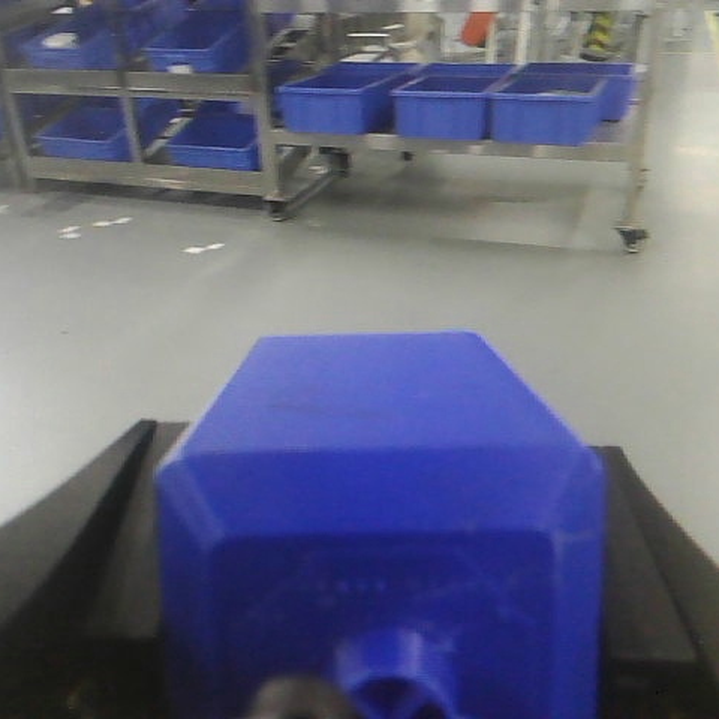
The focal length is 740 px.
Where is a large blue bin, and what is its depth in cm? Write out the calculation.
Location: (382, 516)
Edges: (159, 525), (602, 525)
Size in pixels = 602 - 159 = 443 px
True size ~ 4.4 cm
Depth = focal length * true size / size in pixels = 740 * 4.4 / 443 = 7.3 cm
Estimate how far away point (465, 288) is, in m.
2.419
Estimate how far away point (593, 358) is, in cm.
200.1
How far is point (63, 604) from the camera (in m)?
0.076
